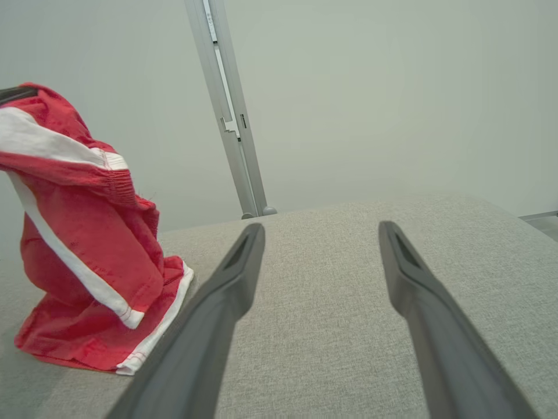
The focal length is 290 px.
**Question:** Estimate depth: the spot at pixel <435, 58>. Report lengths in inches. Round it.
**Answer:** approximately 26 in

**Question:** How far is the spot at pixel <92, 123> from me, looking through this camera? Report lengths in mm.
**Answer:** approximately 725 mm

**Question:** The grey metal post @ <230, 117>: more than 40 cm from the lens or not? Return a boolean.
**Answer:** true

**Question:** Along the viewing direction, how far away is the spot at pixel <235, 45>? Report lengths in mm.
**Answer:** approximately 662 mm

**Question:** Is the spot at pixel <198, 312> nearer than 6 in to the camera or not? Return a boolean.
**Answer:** true

